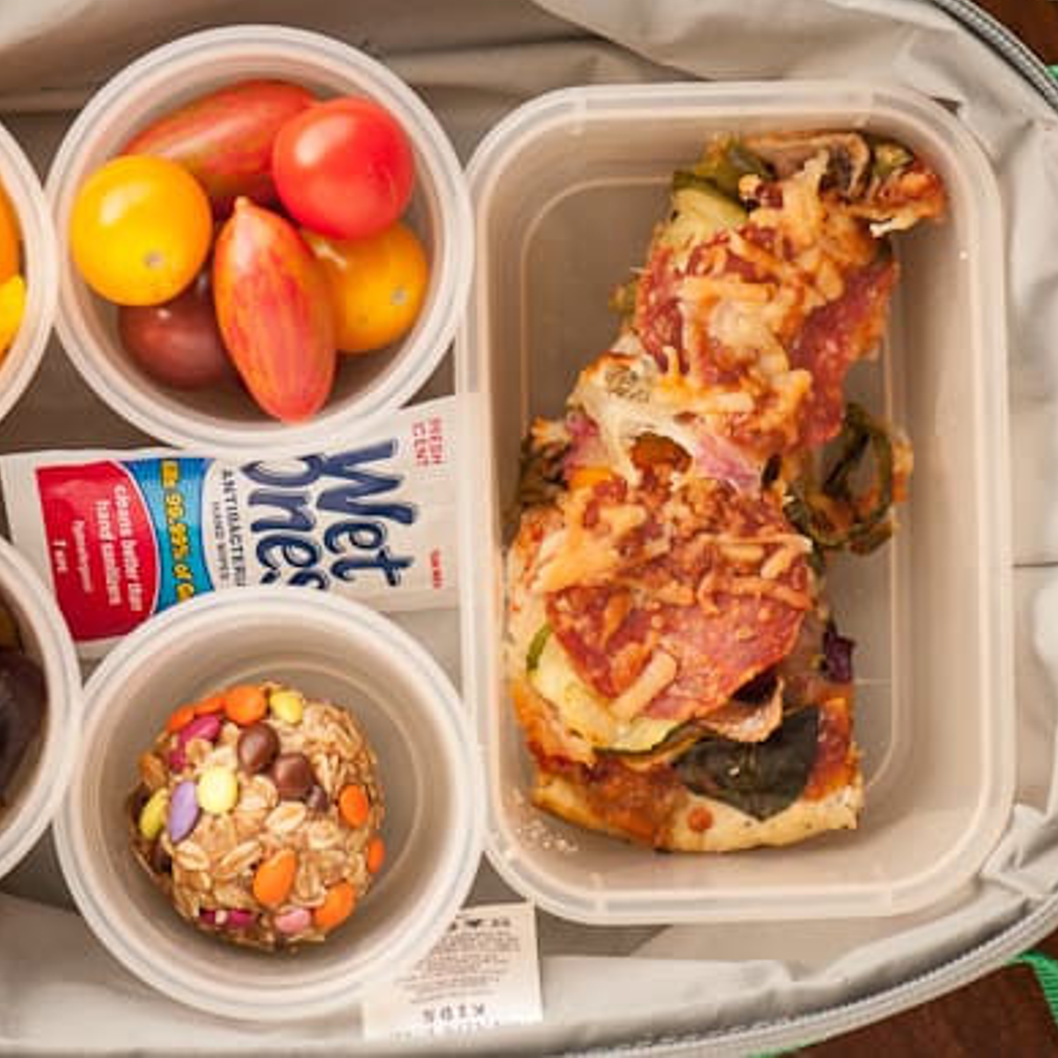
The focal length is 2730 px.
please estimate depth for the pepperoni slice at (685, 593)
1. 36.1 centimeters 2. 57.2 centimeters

2.

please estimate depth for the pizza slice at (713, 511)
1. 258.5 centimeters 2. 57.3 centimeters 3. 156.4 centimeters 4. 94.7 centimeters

2.

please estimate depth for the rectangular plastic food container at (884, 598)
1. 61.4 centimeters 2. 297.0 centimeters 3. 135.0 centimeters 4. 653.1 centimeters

1.

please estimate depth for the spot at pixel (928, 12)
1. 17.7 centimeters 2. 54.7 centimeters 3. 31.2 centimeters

2.

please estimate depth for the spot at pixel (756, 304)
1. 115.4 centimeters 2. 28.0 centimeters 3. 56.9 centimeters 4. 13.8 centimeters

3.

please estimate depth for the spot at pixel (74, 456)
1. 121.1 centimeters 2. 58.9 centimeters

2.

